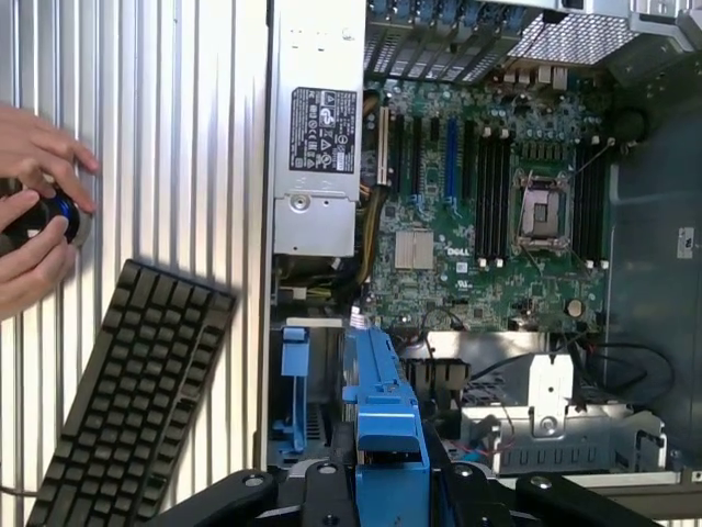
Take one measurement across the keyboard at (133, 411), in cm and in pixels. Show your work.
True size ≈ 12.1 cm
Edges: (77, 390), (186, 432)
Size in pixels = sqrt((186 - 77)^2 + (432 - 390)^2) = 117 px
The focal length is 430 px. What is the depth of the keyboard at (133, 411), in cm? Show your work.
Depth = focal length * true size / size in pixels = 430 * 12.1 / 117 = 44.5 cm
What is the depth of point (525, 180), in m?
0.509
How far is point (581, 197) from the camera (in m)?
0.521
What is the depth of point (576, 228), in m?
0.521
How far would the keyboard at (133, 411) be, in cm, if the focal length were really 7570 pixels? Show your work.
Depth = focal length * true size / size in pixels = 7570 * 12.1 / 117 = 782.9 cm
